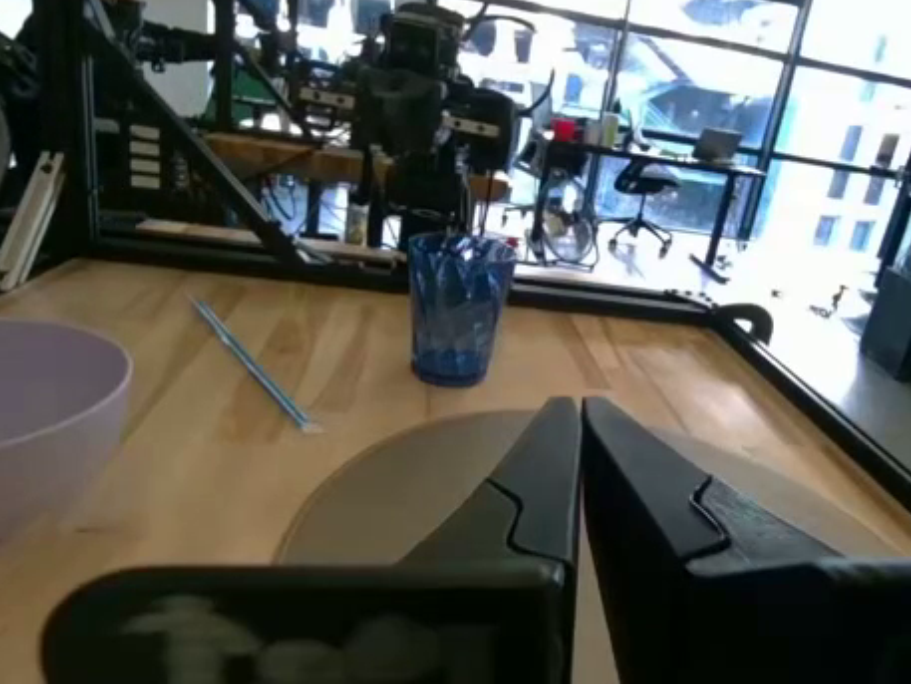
from the fingertips, is the bowl @ [8, 383] under 69 centimetres away
[1] Yes
[2] No
Answer: 1
